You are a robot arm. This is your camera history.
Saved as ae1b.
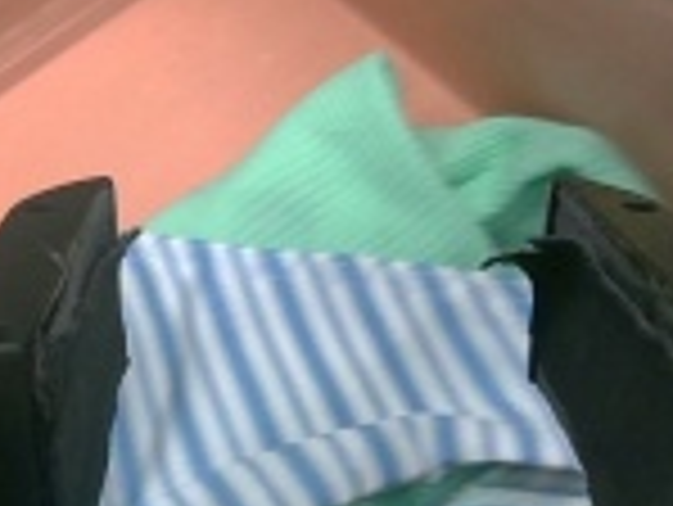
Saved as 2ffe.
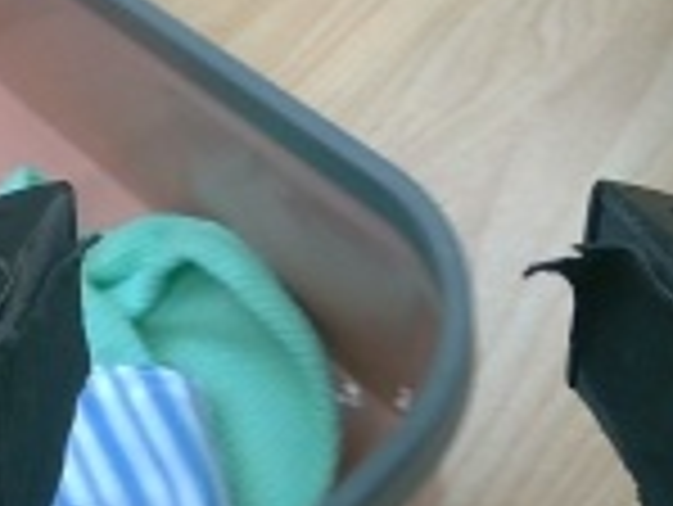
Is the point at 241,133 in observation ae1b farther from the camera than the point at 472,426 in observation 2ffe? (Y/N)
Y.
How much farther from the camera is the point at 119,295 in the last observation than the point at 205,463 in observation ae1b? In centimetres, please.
5 cm.
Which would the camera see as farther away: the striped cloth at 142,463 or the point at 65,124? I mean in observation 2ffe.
The point at 65,124.
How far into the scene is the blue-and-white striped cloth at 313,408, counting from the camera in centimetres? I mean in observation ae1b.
21 cm.
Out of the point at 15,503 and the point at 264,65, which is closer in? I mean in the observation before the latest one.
The point at 15,503.
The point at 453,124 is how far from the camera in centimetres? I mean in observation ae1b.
27 cm.
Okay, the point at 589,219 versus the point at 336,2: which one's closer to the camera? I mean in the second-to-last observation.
The point at 589,219.
